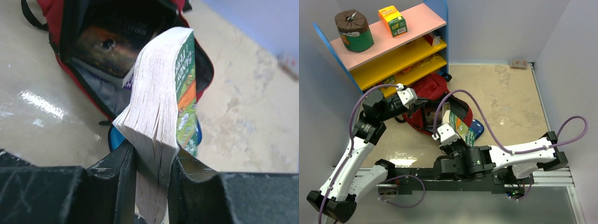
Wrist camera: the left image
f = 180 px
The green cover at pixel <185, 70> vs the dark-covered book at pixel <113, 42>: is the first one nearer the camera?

Yes

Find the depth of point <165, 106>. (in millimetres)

107 mm

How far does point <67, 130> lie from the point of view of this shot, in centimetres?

37.7 cm

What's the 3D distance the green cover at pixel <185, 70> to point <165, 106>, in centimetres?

7.5 cm

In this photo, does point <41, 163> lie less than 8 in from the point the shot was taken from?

No

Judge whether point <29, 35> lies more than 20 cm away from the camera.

Yes

